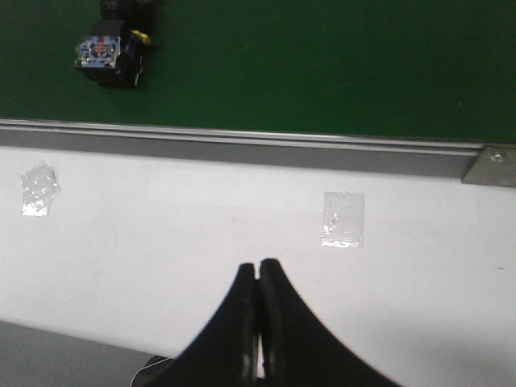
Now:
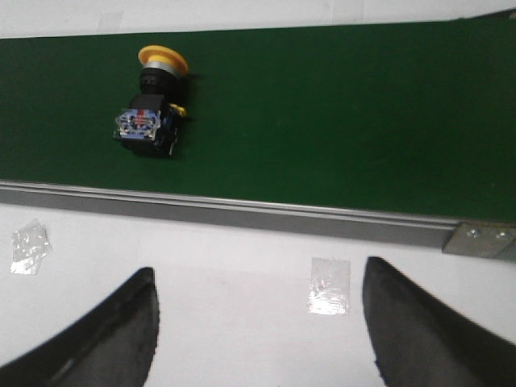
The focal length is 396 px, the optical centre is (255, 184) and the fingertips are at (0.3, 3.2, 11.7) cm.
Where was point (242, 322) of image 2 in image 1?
[255, 256]
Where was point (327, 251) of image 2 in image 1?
[340, 185]
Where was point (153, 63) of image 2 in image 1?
out of view
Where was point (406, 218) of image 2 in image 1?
[425, 144]
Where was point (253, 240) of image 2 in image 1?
[262, 176]
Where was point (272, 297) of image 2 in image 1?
[284, 231]
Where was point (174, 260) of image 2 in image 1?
[184, 198]
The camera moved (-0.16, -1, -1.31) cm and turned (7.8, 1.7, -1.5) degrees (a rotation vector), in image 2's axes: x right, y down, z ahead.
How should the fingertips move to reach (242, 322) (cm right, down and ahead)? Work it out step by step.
Match in image 1: (255, 256)
Lens distortion: small
With the camera's turn undone = (255, 256) rotated by (-7.8, -1.7, 1.5) degrees = (240, 313)
Disparity in y = 313 − 322 = -9 px, too small to triangulate
Depth ≈ 31.7 cm
Right of the camera = (x − centre x) × depth ÷ focal length = (242 − 255) × 31.7 ÷ 396 = -1.0 cm
Down from the camera = (y − centre y) × depth ÷ focal length = (322 − 184) × 31.7 ÷ 396 = 11.0 cm
From the fingertips = (right, down, depth) − fingertips = (-1.0, 11.0, 31.7) − (0.3, 3.2, 11.7) = (-1.3, 7.8, 20.0) cm
If I closed now, would that point be between the fingertips? no
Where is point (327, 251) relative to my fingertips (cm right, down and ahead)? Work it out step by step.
Match in image 1: (340, 185)
Lens distortion: small
With the camera's turn undone = (340, 185) rotated by (-7.8, -1.7, 1.5) degrees = (328, 241)
Disparity in y = 241 − 251 = -10 px
Pixels from centre = 241 − 184 = 57 px
Depth = (focal length × move down − pixels from centre × move ahead) ÷ disparity = (396 × (-1) − 57 × (-1.31)) ÷ (-10) = (-396 − (-74.67)) ÷ (-10) = -321.33 ÷ (-10) = 32.1 cm
Right of the camera = (x − centre x) × depth ÷ focal length = (327 − 255) × 32.1 ÷ 396 = 5.8 cm
Down from the camera = (y − centre y) × depth ÷ focal length = (251 − 184) × 32.1 ÷ 396 = 5.4 cm
From the fingertips = (right, down, depth) − fingertips = (5.8, 5.4, 32.1) − (0.3, 3.2, 11.7) = (5.5, 2.2, 20.4) cm
If I closed now, would that point be between the fingertips? no
